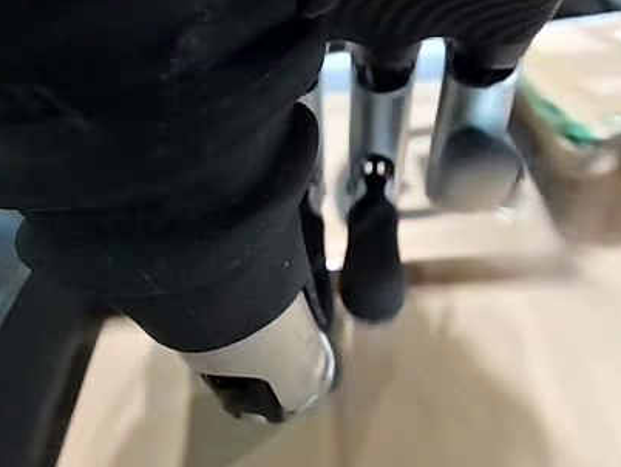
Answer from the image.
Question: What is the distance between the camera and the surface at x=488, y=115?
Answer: 0.104 m

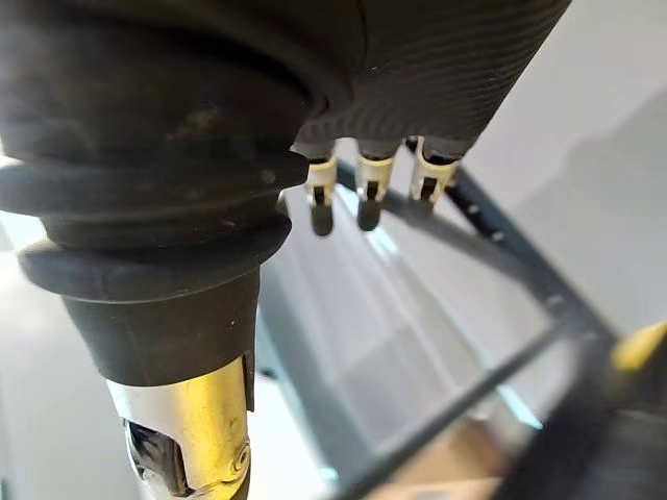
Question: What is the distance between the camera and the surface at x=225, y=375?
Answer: 0.074 m

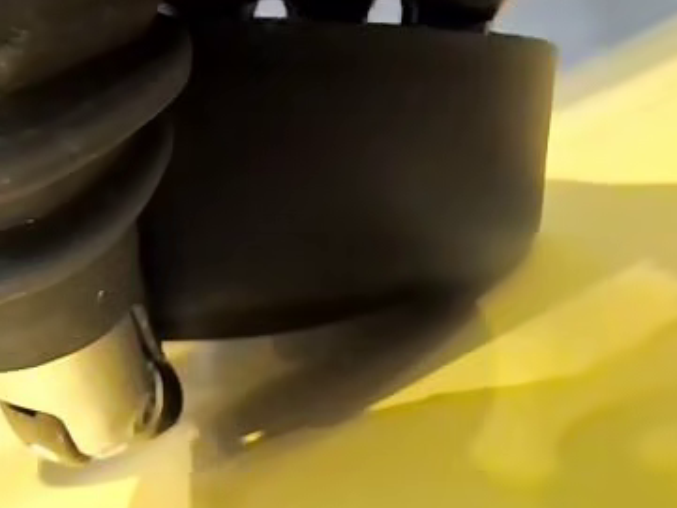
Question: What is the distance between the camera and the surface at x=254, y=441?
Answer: 0.109 m

